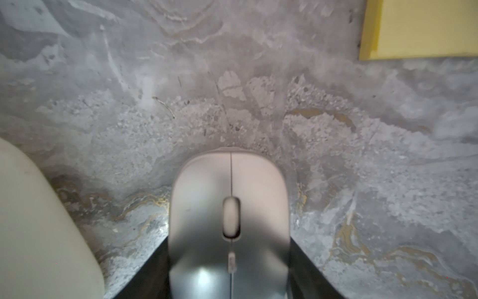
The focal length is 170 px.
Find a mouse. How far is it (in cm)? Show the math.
Position in the image: (229, 236)
Edges: (168, 223), (289, 223)
Apparent size = 289 - 168 = 121 px
True size: about 5.4 cm
Depth = focal length * true size / apparent size = 170 * 5.4 / 121 = 7.6 cm
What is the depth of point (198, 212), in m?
0.072
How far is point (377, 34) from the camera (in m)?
0.076
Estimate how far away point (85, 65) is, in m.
0.091
